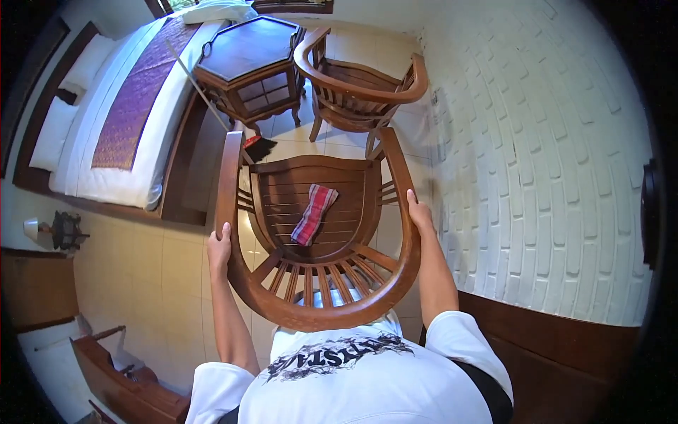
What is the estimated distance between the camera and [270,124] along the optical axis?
1.436 m

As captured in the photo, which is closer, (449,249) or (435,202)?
(449,249)

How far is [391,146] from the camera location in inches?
26.45

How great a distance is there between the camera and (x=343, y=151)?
1.389 meters

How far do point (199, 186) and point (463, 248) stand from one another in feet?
5.159

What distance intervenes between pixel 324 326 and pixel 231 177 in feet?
1.589

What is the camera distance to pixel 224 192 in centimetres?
58.0

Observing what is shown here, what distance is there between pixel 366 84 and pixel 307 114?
54.6 centimetres

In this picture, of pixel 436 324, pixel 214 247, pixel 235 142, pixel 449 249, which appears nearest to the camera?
pixel 436 324

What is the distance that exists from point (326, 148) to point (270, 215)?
0.708 meters

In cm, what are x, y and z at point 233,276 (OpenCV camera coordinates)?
(-22.4, 15.5, 48.8)

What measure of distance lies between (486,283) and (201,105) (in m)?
1.780

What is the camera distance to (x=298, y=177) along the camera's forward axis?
91.1 cm

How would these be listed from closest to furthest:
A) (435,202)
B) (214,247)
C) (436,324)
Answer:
1. (436,324)
2. (214,247)
3. (435,202)

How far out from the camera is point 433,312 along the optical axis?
0.369 meters

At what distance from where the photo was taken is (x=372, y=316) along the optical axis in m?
0.493

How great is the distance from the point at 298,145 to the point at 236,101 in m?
0.560

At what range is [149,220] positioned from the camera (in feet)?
2.683

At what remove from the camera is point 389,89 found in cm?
100.3

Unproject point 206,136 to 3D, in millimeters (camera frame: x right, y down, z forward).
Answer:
(-704, -460, 1102)

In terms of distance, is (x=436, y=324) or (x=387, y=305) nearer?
(x=436, y=324)

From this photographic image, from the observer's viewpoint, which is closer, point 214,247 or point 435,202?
point 214,247

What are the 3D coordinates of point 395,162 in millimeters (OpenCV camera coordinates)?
(227, -162, 652)
